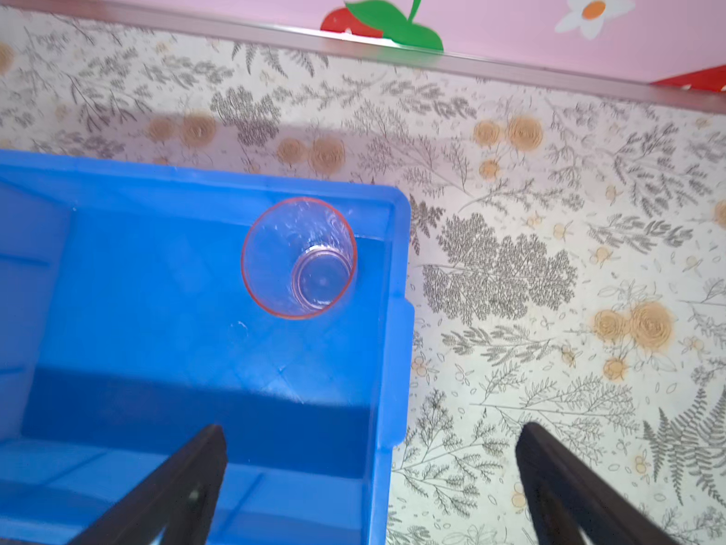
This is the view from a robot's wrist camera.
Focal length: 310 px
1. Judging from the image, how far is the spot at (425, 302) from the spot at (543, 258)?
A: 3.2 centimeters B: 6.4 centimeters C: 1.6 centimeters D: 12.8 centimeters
D
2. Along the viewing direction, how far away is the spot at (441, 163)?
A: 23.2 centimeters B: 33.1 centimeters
B
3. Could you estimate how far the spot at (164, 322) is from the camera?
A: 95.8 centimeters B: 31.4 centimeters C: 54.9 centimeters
B
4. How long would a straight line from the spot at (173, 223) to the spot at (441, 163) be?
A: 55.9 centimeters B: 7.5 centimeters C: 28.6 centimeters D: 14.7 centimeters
C
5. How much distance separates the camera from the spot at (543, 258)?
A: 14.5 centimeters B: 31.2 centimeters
B
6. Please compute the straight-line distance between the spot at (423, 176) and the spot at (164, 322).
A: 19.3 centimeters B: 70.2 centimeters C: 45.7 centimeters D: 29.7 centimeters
D
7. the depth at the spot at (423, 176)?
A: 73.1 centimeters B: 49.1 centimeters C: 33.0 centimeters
C
